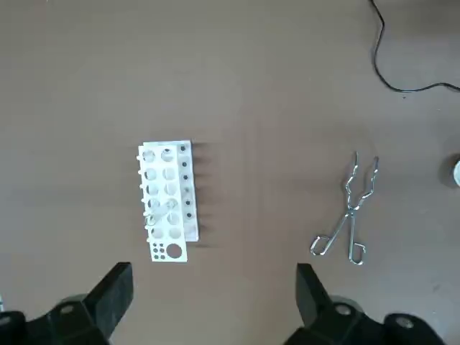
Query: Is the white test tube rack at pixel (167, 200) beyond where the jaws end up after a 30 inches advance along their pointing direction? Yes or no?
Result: No
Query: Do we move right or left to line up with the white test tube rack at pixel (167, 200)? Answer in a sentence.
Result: For alignment with the white test tube rack at pixel (167, 200), the direction of travel is left.
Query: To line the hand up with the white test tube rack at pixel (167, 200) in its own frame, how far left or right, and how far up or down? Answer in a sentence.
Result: The gripper should go 4.5 inches to the left and 1.4 inches down.
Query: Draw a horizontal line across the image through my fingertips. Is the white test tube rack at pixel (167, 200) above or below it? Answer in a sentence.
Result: The white test tube rack at pixel (167, 200) appears above the fingertips in the image.
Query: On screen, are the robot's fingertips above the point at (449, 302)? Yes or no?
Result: Yes.
